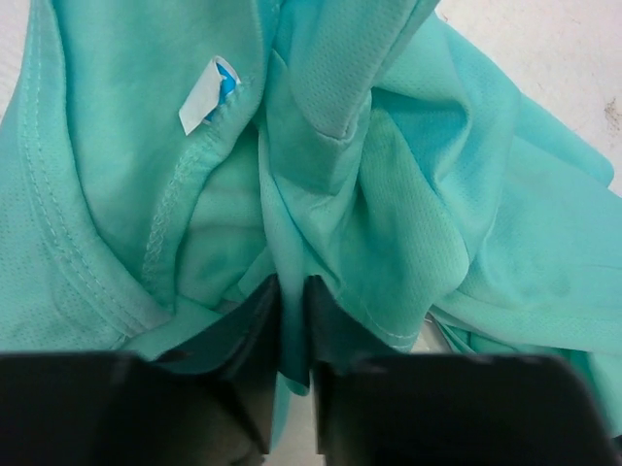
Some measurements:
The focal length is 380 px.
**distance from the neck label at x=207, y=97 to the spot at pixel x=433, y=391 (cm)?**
12.3 cm

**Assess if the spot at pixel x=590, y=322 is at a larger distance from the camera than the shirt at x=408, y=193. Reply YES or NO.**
YES

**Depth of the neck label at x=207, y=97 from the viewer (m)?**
0.129 m

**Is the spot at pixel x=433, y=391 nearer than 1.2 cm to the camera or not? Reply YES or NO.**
NO

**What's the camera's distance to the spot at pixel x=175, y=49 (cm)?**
12.4 cm

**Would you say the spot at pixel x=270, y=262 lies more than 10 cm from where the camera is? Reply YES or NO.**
YES

